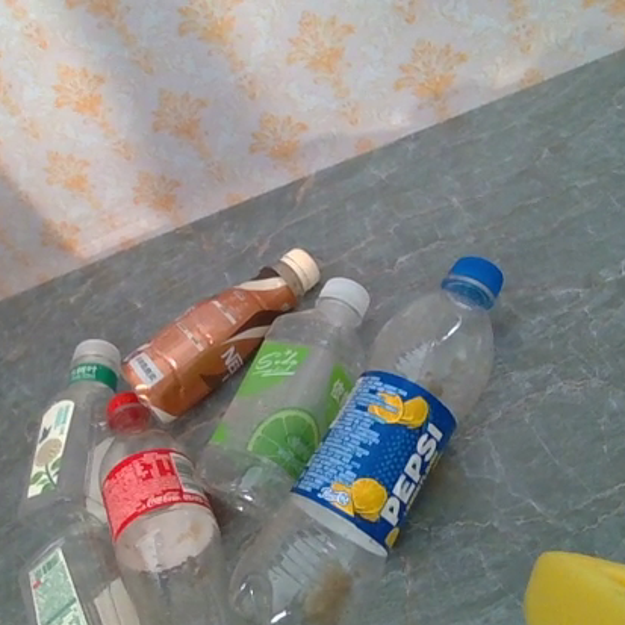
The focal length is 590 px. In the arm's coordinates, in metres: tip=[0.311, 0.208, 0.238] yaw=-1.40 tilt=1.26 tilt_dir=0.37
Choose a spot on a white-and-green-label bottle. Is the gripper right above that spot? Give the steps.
White-and-green-label bottle: pixel (55, 447)
Going straight down, the gripper lands: below the image
Gap right in the image ≈ -0.238 m
Gap up in the image ≈ 0.200 m
Image right, in the arm's axes = (cos(yaw), sin(yaw)) = (cos(-1.40), sin(-1.40)) = (0.170, -0.985)
Image up, in the arm's axes = (-sin(yaw), cos(yaw)) = (0.985, 0.170)
Move = gap right · image right + gap up · image up = -0.238 · (0.170, -0.985) + 0.200 · (0.985, 0.170) = (0.157, 0.268) m
Target = tip + move = (0.311, 0.208) + (0.157, 0.268) = (0.468, 0.476) m
Distance to move = √(0.157² + 0.268²) = 0.311 m
Lined up (within 0.02 m)? 0.311 ≥ 0.02, so no
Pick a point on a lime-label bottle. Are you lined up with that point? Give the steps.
Lime-label bottle: pixel (276, 416)
Going straight down, the gripper lands: below the image
Gap right in the image ≈ -0.070 m
Gap up in the image ≈ 0.165 m
Image right, in the arm's axes = (cos(yaw), sin(yaw)) = (cos(-1.40), sin(-1.40)) = (0.170, -0.985)
Image up, in the arm's axes = (-sin(yaw), cos(yaw)) = (0.985, 0.170)
Move = gap right · image right + gap up · image up = -0.070 · (0.170, -0.985) + 0.165 · (0.985, 0.170) = (0.151, 0.097) m
Target = tip + move = (0.311, 0.208) + (0.151, 0.097) = (0.462, 0.305) m
Distance to move = √(0.151² + 0.097²) = 0.179 m
Lined up (within 0.02 m)? 0.179 ≥ 0.02, so no
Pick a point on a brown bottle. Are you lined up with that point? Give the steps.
Brown bottle: pixel (209, 341)
Going straight down, the gripper lands: below the image
Gap right in the image ≈ -0.119 m
Gap up in the image ≈ 0.254 m
Image right, in the arm's axes = (cos(yaw), sin(yaw)) = (cos(-1.40), sin(-1.40)) = (0.170, -0.985)
Image up, in the arm's axes = (-sin(yaw), cos(yaw)) = (0.985, 0.170)
Move = gap right · image right + gap up · image up = -0.119 · (0.170, -0.985) + 0.254 · (0.985, 0.170) = (0.230, 0.160) m
Target = tip + move = (0.311, 0.208) + (0.230, 0.160) = (0.541, 0.368) m
Distance to move = √(0.230² + 0.160²) = 0.280 m
Lined up (within 0.02 m)? 0.280 ≥ 0.02, so no
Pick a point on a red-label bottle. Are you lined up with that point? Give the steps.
Red-label bottle: pixel (156, 500)
Going straight down, the gripper lands: below the image
Gap right in the image ≈ -0.149 m
Gap up in the image ≈ 0.136 m
Image right, in the arm's axes = (cos(yaw), sin(yaw)) = (cos(-1.40), sin(-1.40)) = (0.170, -0.985)
Image up, in the arm's axes = (-sin(yaw), cos(yaw)) = (0.985, 0.170)
Move = gap right · image right + gap up · image up = -0.149 · (0.170, -0.985) + 0.136 · (0.985, 0.170) = (0.109, 0.170) m
Target = tip + move = (0.311, 0.208) + (0.109, 0.170) = (0.420, 0.378) m
Distance to move = √(0.109² + 0.170²) = 0.202 m
Lined up (within 0.02 m)? 0.202 ≥ 0.02, so no
